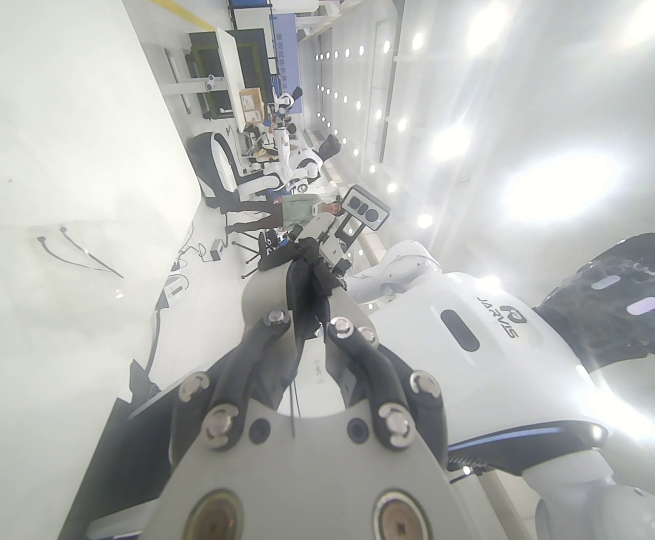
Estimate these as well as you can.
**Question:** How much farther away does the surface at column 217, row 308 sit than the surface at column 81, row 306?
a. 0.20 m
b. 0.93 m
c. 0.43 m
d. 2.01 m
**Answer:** d. 2.01 m

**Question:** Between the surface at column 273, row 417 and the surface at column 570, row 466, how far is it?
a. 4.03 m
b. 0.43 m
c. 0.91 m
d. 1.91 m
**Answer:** b. 0.43 m

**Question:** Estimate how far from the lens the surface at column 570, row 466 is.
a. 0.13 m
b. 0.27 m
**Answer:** b. 0.27 m

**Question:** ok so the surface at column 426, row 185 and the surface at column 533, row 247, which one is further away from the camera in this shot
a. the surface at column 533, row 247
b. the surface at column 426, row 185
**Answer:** b. the surface at column 426, row 185

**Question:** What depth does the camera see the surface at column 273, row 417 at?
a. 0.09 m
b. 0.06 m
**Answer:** b. 0.06 m

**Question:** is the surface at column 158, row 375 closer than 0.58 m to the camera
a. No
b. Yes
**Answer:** a. No

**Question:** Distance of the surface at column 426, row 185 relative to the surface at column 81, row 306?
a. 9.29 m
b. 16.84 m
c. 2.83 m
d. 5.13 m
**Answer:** d. 5.13 m

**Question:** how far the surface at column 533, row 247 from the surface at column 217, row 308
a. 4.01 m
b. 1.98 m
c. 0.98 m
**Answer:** a. 4.01 m

